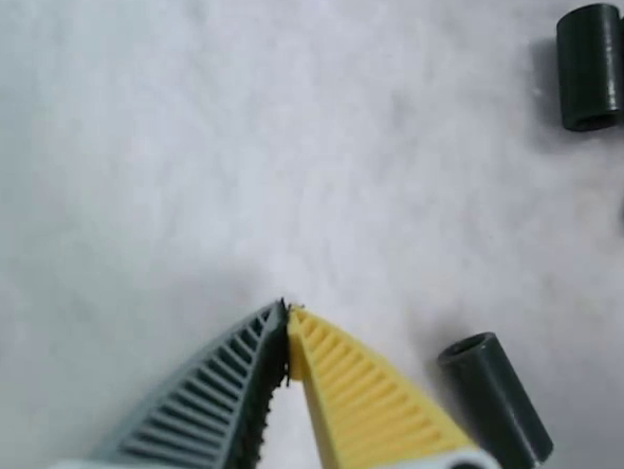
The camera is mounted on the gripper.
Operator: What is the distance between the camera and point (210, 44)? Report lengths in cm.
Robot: 15.5
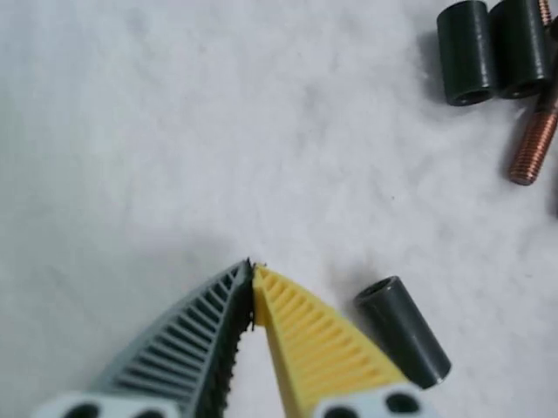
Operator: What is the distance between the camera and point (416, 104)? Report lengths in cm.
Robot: 15.4
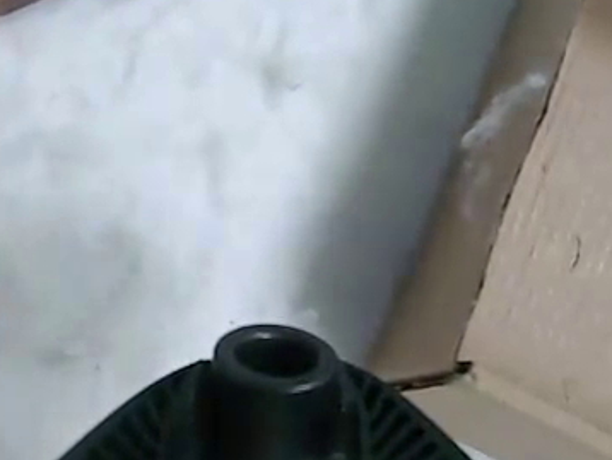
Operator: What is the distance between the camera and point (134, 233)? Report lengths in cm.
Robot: 17.9
